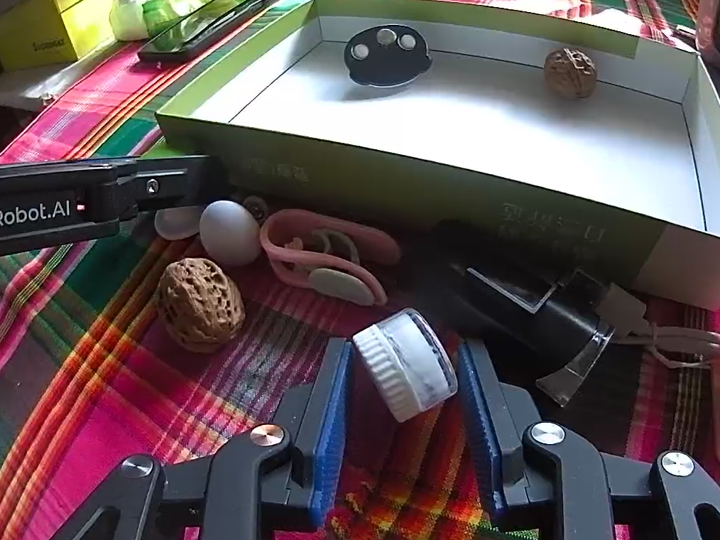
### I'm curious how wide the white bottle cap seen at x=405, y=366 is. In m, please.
0.019 m

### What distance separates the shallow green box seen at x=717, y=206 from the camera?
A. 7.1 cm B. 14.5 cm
B. 14.5 cm

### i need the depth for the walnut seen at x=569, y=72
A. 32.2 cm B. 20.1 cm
B. 20.1 cm

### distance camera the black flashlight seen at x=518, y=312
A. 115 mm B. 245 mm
A. 115 mm

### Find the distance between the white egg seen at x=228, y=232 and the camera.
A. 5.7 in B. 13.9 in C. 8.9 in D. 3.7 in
A. 5.7 in

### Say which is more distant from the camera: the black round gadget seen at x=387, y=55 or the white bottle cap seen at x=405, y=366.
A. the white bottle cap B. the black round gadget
B. the black round gadget

